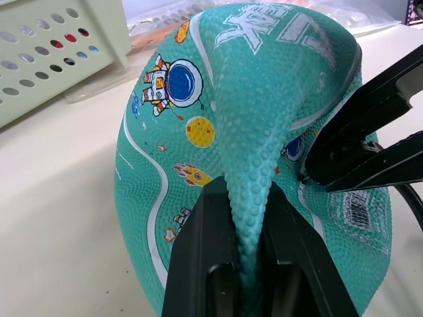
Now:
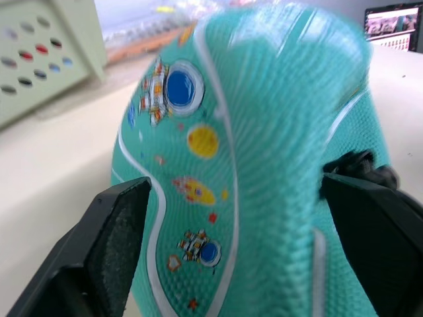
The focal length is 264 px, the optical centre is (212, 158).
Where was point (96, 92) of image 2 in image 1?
[119, 79]
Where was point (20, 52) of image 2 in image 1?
[52, 41]
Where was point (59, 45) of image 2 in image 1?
[86, 35]
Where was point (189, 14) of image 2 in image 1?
[214, 1]
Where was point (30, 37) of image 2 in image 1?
[60, 27]
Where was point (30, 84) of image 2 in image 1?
[60, 70]
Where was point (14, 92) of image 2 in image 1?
[46, 78]
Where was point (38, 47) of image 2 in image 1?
[67, 36]
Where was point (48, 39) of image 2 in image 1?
[76, 29]
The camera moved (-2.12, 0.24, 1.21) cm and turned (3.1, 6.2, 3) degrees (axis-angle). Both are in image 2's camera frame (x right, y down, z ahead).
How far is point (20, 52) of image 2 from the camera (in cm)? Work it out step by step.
In image 1: (52, 41)
Lens distortion: small
Without the rotation = (52, 41) rotated by (-3.1, -6.2, -3) degrees = (8, 59)
Shift in x = 8 - 20 = -12 px
Pixels from centre = 8 - 212 = -204 px
Depth = (focal length · move right - pixels from centre · move ahead) / shift = (264 · (-2.12) - (-204) · 1.21) / (-12) = (-559.68 - (-246.84)) / (-12) = -312.84 / (-12) = 26.1 cm
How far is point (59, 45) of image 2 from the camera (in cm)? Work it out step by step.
In image 1: (86, 35)
Lens distortion: small
Without the rotation = (86, 35) rotated by (-3.1, -6.2, -3) degrees = (46, 53)
Shift in x = 46 - 59 = -13 px
Pixels from centre = 46 - 212 = -166 px
Depth = (focal length · move right - pixels from centre · move ahead) / shift = (264 · (-2.12) - (-166) · 1.21) / (-13) = (-559.68 - (-200.86)) / (-13) = -358.82 / (-13) = 27.6 cm
